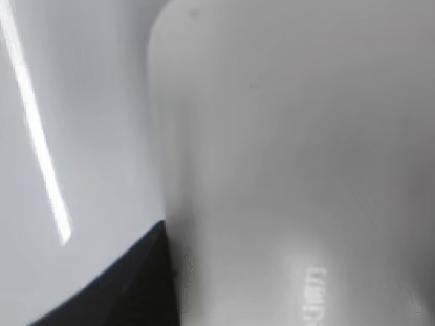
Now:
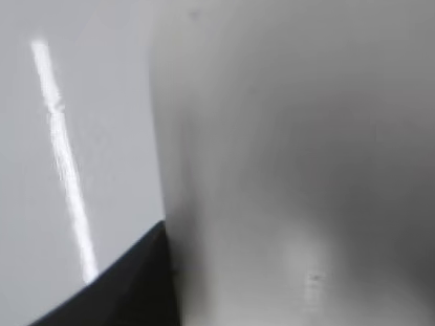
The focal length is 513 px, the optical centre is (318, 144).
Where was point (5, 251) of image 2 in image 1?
out of view
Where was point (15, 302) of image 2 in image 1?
out of view
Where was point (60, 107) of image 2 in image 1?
out of view
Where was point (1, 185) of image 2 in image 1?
out of view
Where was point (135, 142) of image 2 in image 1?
out of view
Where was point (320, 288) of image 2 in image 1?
moved
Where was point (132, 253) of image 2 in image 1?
on the gripper
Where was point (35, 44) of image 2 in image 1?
out of view
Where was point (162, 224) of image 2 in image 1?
on the gripper
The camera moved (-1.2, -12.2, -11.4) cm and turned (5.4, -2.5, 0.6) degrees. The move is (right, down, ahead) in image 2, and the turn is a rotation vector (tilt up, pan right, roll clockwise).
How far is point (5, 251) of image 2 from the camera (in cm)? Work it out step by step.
Match in image 1: out of view, so can't triangulate
Depth ≈ 22.8 cm
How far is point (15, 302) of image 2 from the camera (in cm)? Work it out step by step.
Match in image 1: out of view, so can't triangulate
Depth ≈ 23.7 cm
